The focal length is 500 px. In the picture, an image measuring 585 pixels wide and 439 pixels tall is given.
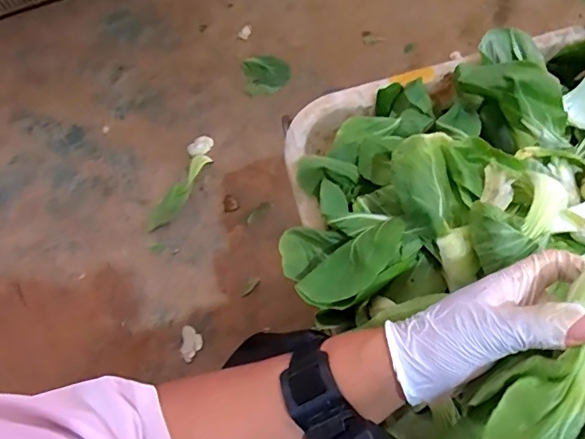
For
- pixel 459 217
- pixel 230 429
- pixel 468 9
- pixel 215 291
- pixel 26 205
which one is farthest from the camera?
pixel 468 9

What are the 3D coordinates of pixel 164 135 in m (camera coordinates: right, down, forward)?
(-0.253, -0.166, 1.040)

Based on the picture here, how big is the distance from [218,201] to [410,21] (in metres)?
0.57

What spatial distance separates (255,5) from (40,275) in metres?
0.73

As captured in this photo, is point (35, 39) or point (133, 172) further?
point (35, 39)

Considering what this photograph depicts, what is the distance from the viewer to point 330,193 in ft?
1.61

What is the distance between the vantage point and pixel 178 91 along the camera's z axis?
1.08 meters

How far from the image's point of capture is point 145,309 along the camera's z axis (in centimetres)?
85.9

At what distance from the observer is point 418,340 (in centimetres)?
28.2

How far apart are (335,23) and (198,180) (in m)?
0.51

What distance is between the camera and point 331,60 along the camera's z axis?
1.09 m

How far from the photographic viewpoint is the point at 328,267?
1.466 feet

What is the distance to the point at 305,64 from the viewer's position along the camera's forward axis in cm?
108.0

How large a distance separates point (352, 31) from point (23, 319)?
33.53 inches

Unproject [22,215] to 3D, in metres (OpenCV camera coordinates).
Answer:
(-0.502, -0.006, 0.978)

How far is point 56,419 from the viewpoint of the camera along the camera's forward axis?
284mm

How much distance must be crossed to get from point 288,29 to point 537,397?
1.10m

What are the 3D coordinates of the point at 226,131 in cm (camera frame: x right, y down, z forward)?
(-13.0, -17.4, 102.9)

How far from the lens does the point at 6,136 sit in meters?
1.05

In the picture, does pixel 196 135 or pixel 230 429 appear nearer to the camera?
pixel 230 429

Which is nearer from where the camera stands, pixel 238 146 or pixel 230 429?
pixel 230 429

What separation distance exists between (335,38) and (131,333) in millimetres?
728

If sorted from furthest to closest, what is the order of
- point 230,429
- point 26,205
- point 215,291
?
point 26,205 > point 215,291 > point 230,429
